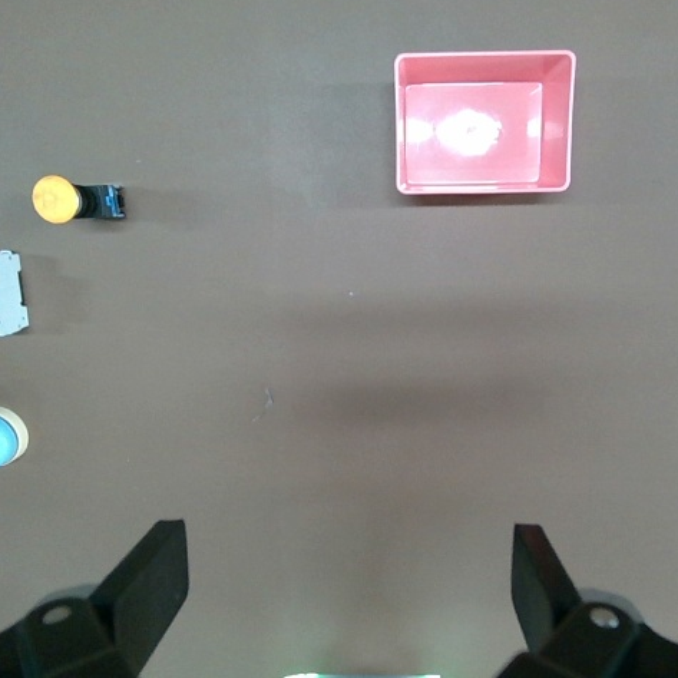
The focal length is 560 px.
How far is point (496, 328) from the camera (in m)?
0.562
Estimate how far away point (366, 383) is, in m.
0.577
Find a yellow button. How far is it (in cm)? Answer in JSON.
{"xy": [55, 197], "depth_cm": 45.9}
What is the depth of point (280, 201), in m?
0.534
